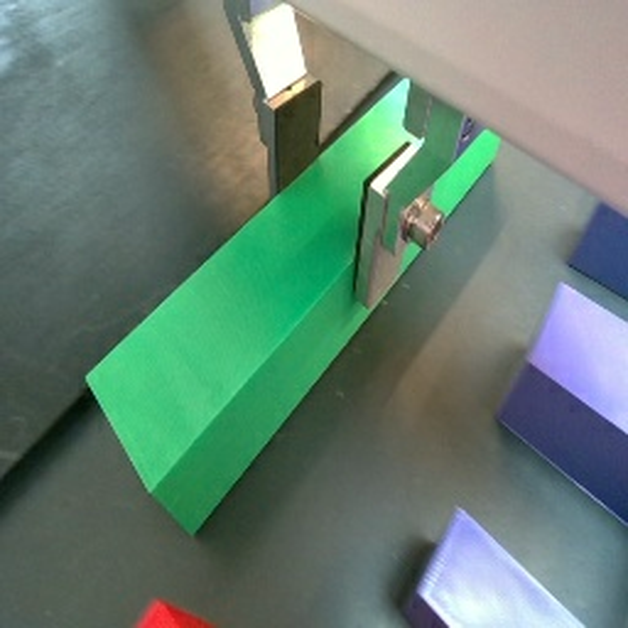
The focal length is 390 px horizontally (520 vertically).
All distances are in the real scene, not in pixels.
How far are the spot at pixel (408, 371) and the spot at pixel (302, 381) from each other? 44 mm
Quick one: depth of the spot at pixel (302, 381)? 138 mm
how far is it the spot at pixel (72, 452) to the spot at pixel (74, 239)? 61 mm
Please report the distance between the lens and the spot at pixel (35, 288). 140 mm
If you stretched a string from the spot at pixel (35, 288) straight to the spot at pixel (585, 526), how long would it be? 200 mm
